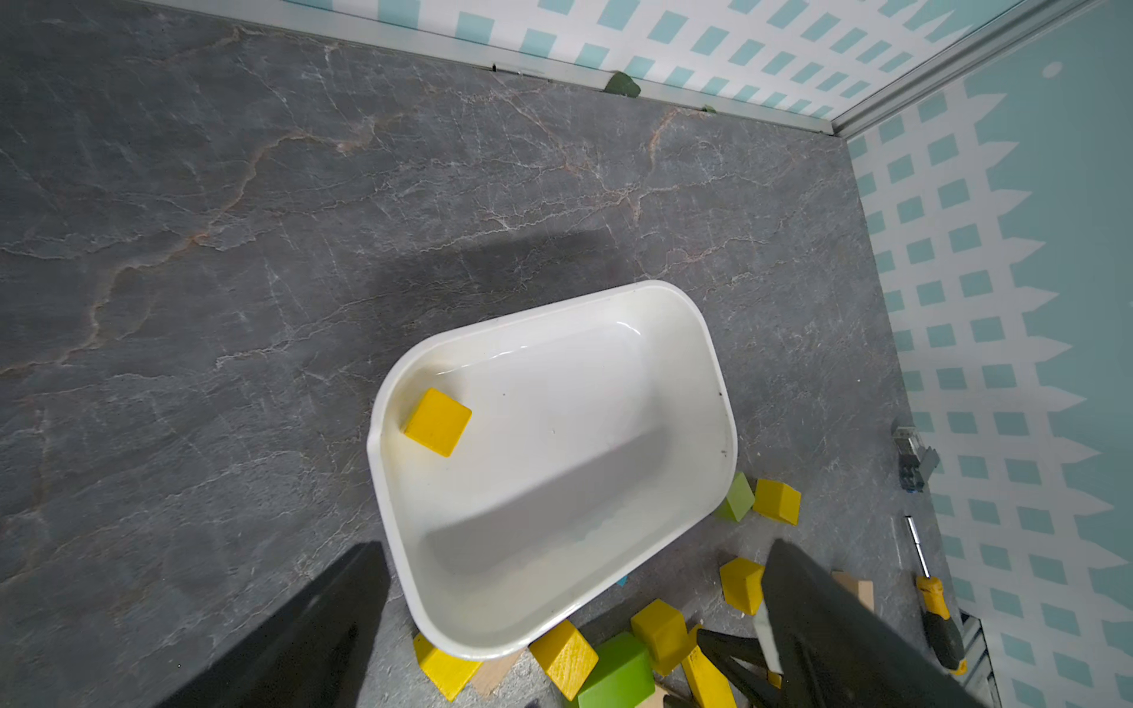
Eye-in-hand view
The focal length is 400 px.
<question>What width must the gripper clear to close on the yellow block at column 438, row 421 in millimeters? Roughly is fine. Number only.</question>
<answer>30</answer>
